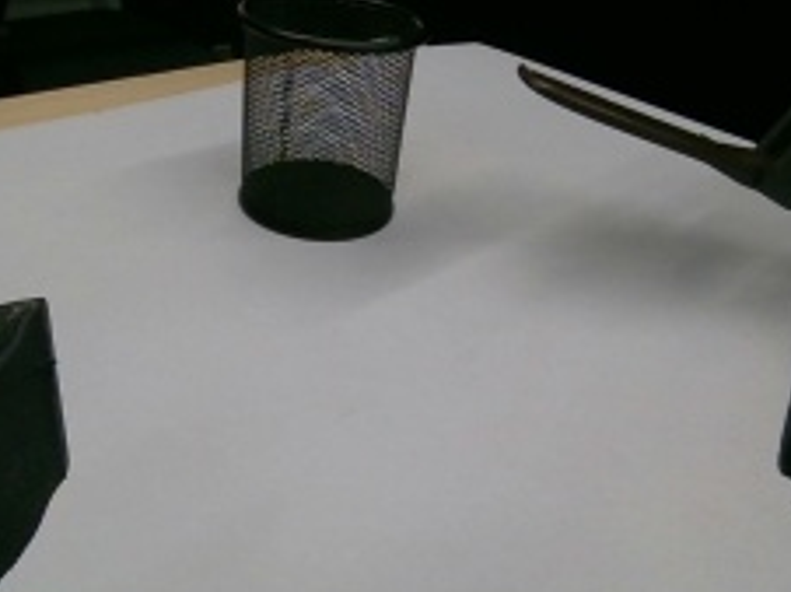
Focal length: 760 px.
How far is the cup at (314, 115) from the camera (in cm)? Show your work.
True span: about 7.5 cm
Opposite edges: (246, 115), (404, 115)
Span in pixels = 404 - 246 = 158 px
Distance from the camera = focal length * true span / span in pixels = 760 * 7.5 / 158 = 36.1 cm
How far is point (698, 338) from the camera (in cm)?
35.2
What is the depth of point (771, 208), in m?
0.490
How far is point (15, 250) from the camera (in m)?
0.341
